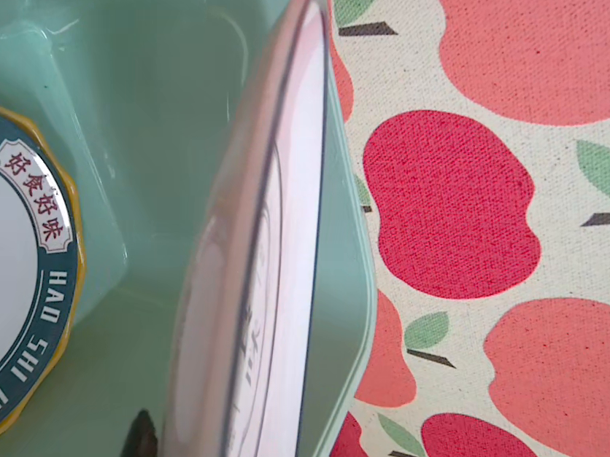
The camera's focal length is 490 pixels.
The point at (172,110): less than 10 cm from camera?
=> No
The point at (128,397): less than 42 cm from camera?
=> Yes
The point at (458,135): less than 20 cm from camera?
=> No
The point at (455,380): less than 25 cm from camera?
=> No
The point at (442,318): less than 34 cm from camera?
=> No
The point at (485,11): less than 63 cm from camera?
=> Yes
